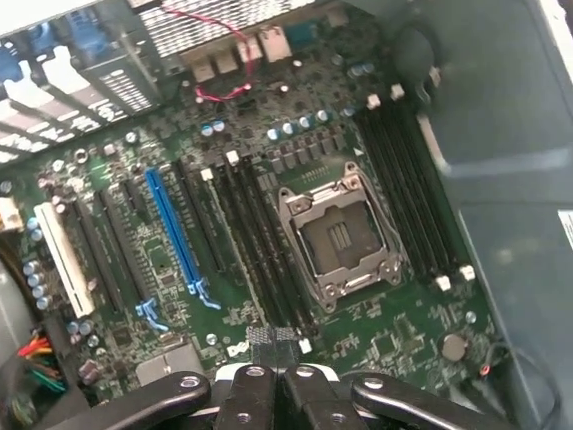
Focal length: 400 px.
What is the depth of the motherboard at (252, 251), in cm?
30.7
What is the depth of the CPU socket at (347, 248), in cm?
30.5
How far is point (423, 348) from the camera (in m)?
0.311
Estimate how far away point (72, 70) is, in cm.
19.4
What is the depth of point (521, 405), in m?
0.317
